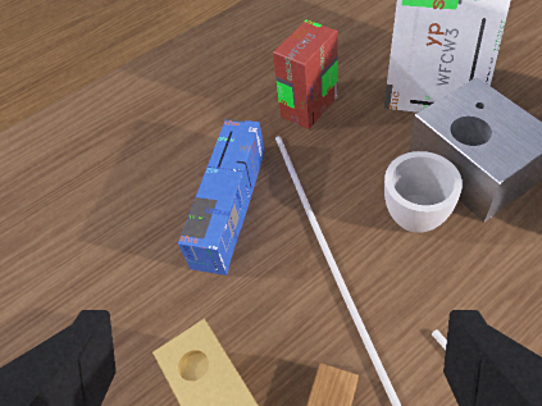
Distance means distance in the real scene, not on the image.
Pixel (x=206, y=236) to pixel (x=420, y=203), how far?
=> 15.7 centimeters
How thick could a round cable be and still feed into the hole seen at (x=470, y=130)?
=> 2.8 centimeters
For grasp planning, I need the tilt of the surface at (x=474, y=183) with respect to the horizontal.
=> 90°
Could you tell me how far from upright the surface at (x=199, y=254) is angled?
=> 0°
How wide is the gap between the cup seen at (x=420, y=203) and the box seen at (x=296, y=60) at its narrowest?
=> 9.0 centimeters
